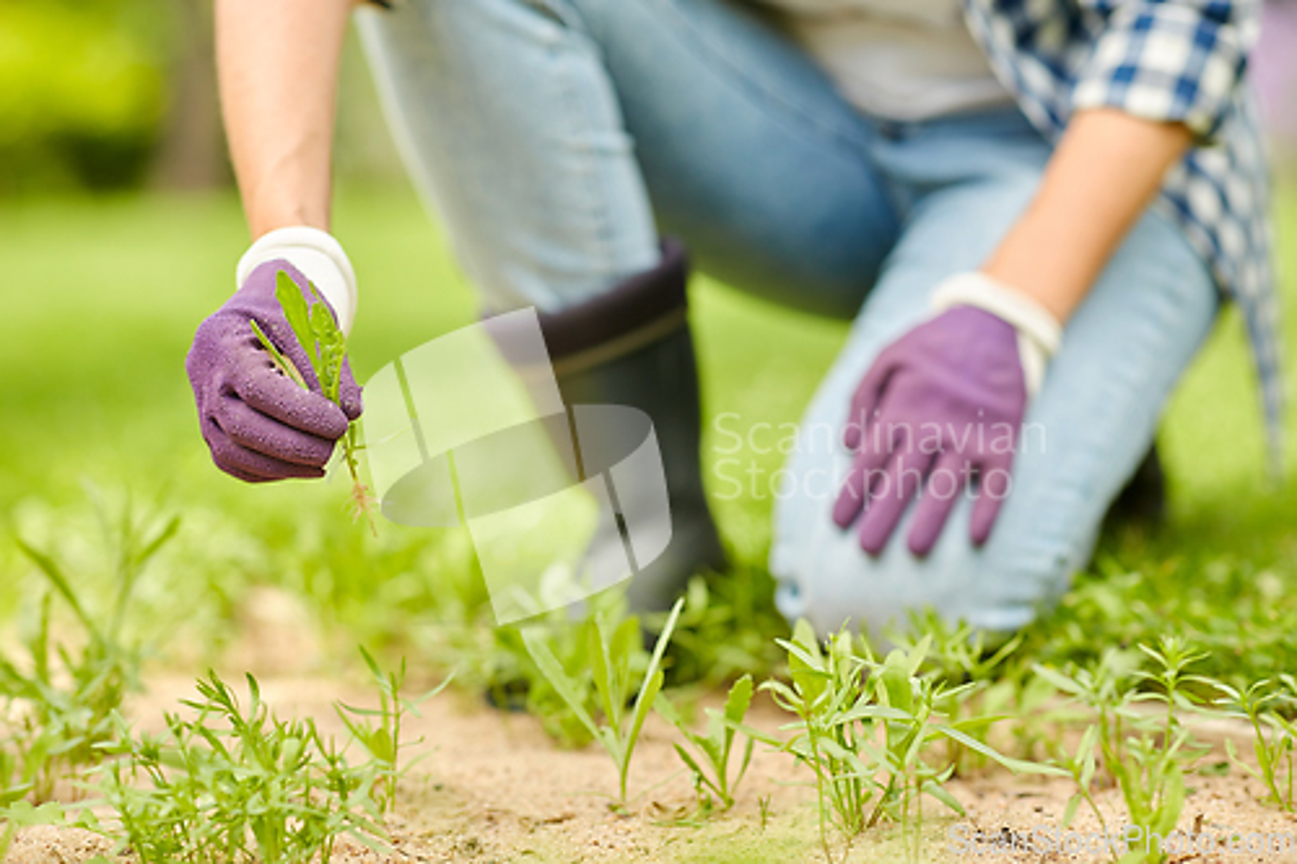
Question: closer to camera: the glove cuff near 1012,312 or the green seedling near 325,369?
Answer: the green seedling

Question: What's the straight distance from the black rubber boot near 654,385 over to the spot at pixel 1002,608?
Answer: approx. 29.3 cm

Question: From the viewpoint of this shot, is the black rubber boot near 654,385 under 200 cm away?
Answer: yes

Question: Would the purple gardening glove near 935,429 be more than 50 cm from the camera in this shot?
Answer: yes

Question: How far from the camera would you say the spot at pixel 1046,543 is?
Answer: approx. 119.4 cm

Question: Distance of the spot at pixel 891,413 from the lens?
Answer: approx. 117.9 cm

Question: From this vantage point, how far off is the spot at pixel 994,372?
Answer: approx. 117.7 cm

Question: Estimate the camera's range to the spot at pixel 1002,608.
Answer: approx. 118.6 cm

